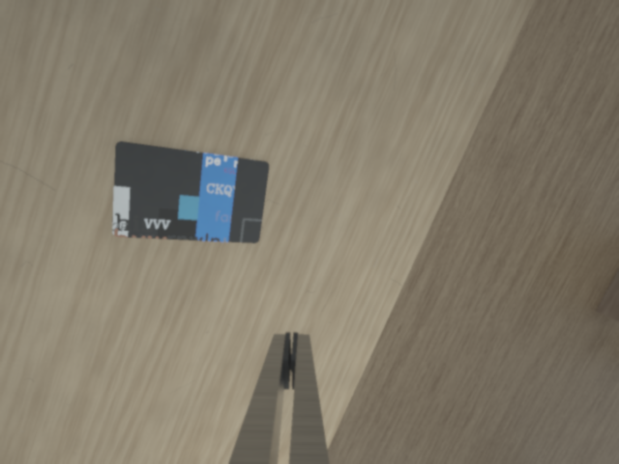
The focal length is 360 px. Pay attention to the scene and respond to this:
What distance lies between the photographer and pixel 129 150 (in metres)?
0.196

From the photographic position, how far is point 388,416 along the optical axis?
1.539 m

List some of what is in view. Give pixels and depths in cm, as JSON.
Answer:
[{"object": "card", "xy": [187, 194], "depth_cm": 21.3}]

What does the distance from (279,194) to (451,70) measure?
0.500 feet

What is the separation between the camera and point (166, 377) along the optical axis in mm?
242

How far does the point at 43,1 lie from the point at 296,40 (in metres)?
0.124

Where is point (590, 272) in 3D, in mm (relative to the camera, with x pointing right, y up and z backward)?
(1395, -199, -1786)

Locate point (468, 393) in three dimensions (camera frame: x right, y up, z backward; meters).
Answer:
(0.754, -0.767, -1.703)

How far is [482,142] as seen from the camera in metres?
1.304

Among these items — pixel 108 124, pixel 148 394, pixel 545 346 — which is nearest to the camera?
pixel 108 124

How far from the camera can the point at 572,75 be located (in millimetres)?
1372

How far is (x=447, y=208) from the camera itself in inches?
52.45

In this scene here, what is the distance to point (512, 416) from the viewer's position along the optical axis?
1.897m

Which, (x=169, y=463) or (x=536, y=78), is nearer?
(x=169, y=463)

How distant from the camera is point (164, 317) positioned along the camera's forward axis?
0.230 meters

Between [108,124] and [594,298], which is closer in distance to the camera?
[108,124]

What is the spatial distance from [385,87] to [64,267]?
0.737 ft

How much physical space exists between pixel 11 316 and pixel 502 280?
1.700 metres
